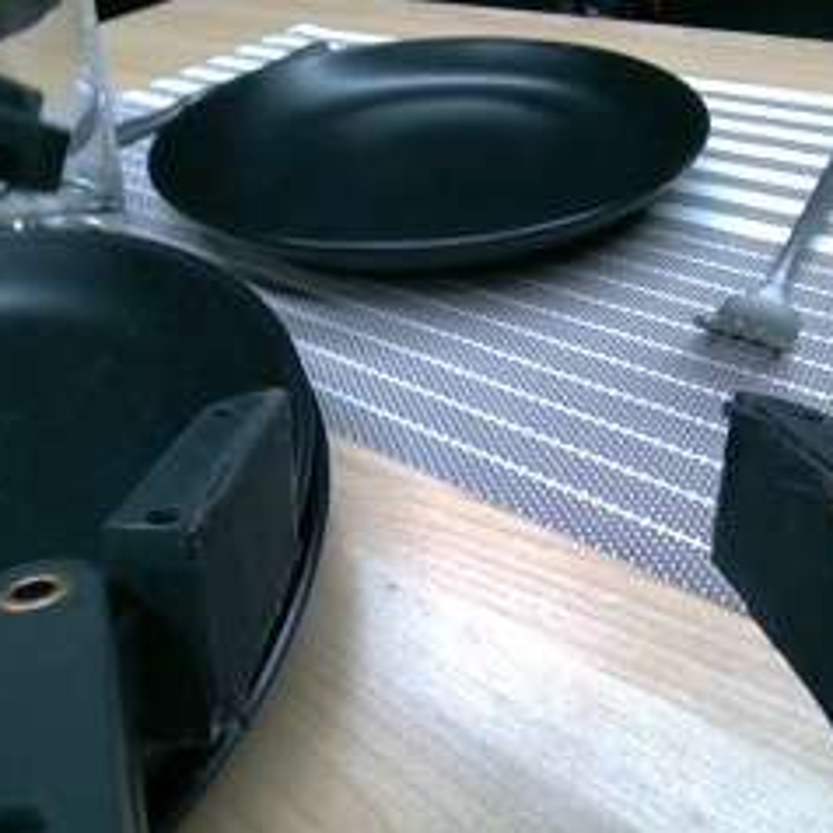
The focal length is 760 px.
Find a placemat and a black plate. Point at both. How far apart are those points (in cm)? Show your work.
Placemat: at (530, 376), depth: about 21.2 cm
Black plate: at (411, 155), depth: about 31.3 cm
Offset across the image: about 10.3 cm
Depth offset = 31.3 - 21.2 = 10.1 cm
Straight-line distance = sqrt(offset across the image^2 + depth offset^2) = sqrt(10.3^2 + 10.1^2) = 14.4 cm
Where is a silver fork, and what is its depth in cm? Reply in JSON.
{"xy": [757, 316], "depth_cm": 21.8}
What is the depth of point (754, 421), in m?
0.09
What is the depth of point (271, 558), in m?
0.09
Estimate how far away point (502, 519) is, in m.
0.17
